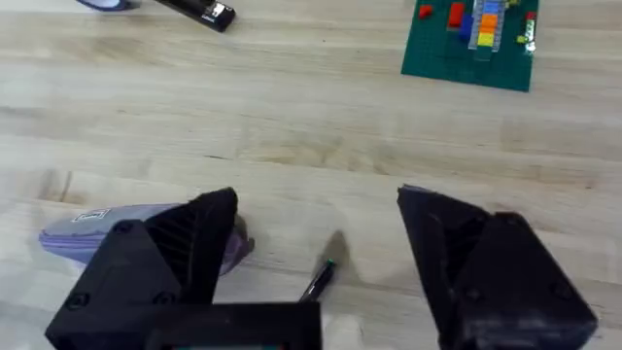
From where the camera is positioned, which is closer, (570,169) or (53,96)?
(570,169)

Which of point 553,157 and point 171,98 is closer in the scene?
point 553,157

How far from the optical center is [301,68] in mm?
507

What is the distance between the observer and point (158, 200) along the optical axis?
0.478 meters

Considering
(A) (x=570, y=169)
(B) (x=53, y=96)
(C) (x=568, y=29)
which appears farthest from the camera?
(B) (x=53, y=96)

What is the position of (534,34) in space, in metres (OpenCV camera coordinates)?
(0.286, -0.177, 0.464)

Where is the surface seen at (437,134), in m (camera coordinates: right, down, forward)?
(0.154, -0.044, 0.447)

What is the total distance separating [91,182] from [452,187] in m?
0.485

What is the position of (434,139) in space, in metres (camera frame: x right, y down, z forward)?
(0.150, -0.038, 0.445)

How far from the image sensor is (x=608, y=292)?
1.204ft

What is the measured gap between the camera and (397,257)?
0.409m

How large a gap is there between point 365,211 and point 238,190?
0.546 ft

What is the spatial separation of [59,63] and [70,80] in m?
0.043

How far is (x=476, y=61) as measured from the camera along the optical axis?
46.6 cm

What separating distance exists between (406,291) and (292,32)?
38.9 centimetres

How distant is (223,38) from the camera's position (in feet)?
1.790

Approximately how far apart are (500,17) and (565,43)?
0.392 ft

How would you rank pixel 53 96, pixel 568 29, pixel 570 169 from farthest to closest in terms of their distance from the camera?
pixel 53 96 → pixel 568 29 → pixel 570 169

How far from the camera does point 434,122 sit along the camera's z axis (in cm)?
45.3

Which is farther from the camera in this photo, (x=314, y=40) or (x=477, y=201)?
(x=314, y=40)

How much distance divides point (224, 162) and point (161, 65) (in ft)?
0.657

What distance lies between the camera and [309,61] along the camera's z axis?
50.9 cm

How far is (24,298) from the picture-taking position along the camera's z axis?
46.3cm
